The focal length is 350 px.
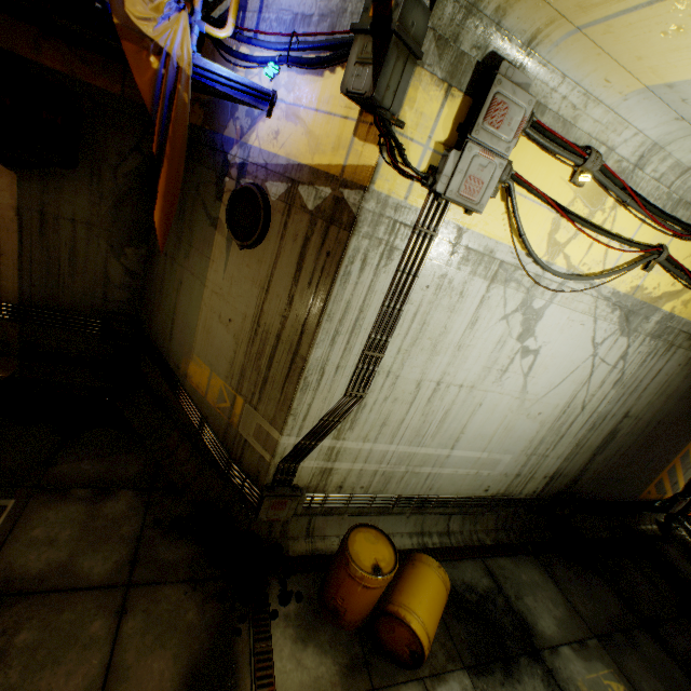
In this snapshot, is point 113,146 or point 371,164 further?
point 113,146

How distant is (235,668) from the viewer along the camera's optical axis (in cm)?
405

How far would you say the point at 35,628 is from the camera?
12.4ft

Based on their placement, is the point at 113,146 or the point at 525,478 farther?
the point at 525,478

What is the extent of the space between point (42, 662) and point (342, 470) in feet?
12.6

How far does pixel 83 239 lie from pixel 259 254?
372cm

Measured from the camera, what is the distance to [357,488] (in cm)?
577

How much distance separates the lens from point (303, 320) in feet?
14.1

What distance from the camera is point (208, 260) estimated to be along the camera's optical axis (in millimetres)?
5273

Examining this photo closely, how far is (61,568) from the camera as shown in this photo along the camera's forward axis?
4312mm

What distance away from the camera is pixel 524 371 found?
18.1ft

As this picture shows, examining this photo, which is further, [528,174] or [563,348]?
[563,348]

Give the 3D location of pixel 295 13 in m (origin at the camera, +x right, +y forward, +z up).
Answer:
(-0.55, 3.82, 3.67)

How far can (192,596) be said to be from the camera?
454cm

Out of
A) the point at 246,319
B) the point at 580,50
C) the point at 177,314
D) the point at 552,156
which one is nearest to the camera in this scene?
the point at 580,50

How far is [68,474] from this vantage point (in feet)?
17.7

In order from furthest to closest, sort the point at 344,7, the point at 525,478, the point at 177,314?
the point at 525,478 → the point at 177,314 → the point at 344,7

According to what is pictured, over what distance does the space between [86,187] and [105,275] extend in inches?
58.7

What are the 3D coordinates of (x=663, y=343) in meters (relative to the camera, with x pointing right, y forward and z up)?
(5.70, 6.19, 0.03)

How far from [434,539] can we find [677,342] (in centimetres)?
578

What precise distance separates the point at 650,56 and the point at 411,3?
2133 millimetres

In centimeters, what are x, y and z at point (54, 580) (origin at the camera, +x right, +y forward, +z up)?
(-353, 419, -285)

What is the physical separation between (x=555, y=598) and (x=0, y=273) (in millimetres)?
11550
